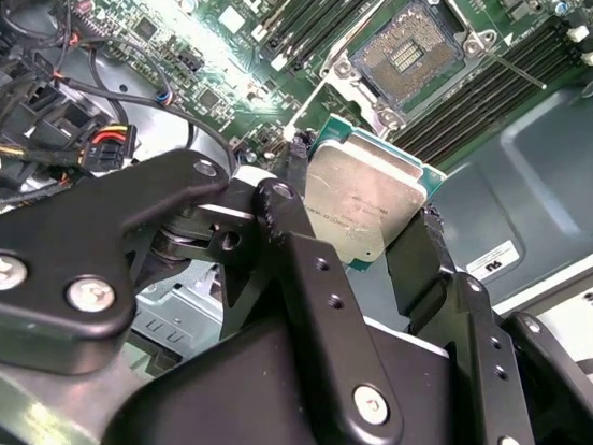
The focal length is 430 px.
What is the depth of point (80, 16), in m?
0.27
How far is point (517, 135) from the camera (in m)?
0.30
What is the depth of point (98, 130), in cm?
26.2
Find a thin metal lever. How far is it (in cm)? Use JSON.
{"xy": [514, 71], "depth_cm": 28.7}
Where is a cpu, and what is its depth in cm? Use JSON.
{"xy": [361, 196], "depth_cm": 14.7}
